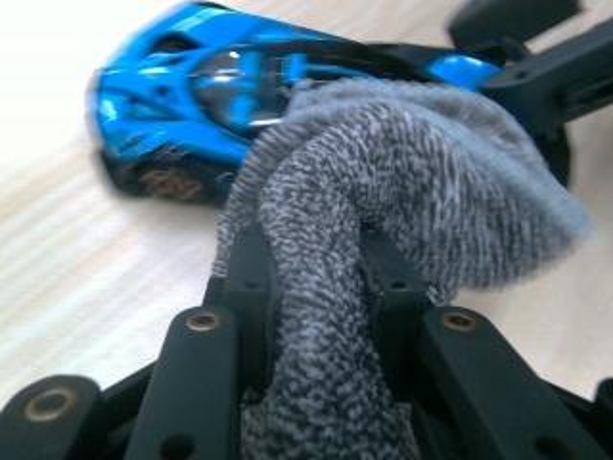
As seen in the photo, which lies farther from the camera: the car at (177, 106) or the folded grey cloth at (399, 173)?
car
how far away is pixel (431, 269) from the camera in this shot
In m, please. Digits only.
0.094
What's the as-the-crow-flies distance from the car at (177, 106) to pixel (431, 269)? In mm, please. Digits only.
88
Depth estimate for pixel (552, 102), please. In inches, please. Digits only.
5.2
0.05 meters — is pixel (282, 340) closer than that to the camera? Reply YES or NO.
NO
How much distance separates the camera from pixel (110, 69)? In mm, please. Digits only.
130
